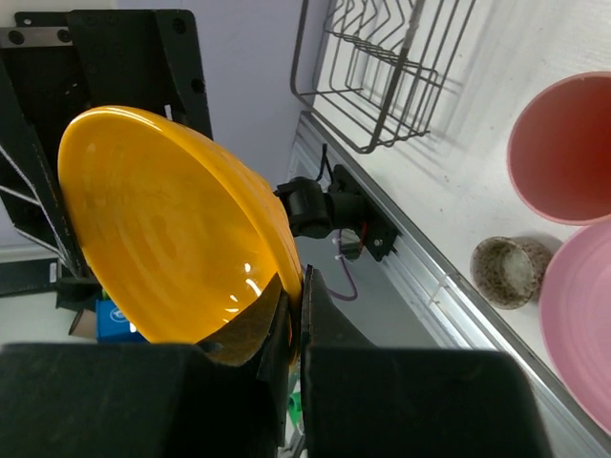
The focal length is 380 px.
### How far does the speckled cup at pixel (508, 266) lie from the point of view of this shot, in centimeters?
39.6 centimeters

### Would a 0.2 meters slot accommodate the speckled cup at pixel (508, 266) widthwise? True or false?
true

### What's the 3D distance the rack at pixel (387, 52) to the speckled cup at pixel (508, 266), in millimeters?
350 millimeters

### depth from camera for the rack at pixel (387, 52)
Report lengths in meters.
0.548 meters

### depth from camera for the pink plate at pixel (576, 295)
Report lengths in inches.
13.1 inches

